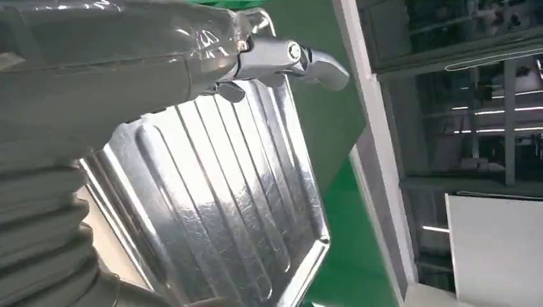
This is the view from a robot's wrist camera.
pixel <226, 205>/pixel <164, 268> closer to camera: pixel <164, 268>
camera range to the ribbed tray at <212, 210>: 24.5 cm
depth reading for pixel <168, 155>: 21.7 cm
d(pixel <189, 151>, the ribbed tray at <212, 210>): 5.7 cm
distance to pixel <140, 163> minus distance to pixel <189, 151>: -3.3 cm
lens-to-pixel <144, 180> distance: 20.0 cm
